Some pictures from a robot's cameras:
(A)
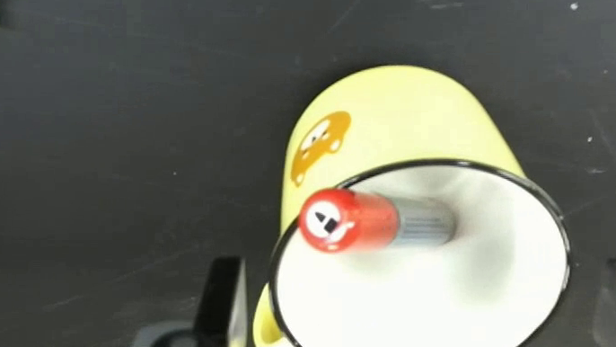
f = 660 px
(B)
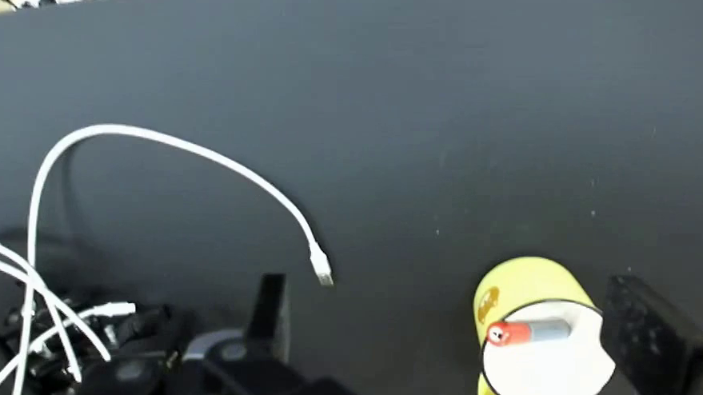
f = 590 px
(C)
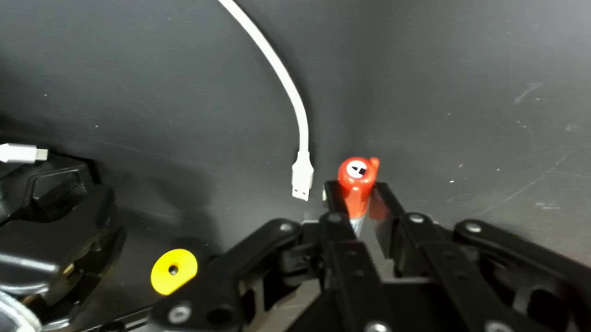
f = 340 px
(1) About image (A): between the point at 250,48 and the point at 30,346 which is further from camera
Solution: point at 30,346
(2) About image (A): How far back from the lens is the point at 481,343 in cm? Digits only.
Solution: 22.4
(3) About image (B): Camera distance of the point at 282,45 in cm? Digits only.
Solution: 43.8
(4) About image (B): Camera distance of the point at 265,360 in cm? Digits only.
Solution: 11.1
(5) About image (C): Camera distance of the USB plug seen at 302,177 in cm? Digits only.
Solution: 22.4
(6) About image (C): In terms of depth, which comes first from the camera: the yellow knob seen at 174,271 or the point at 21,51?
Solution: point at 21,51
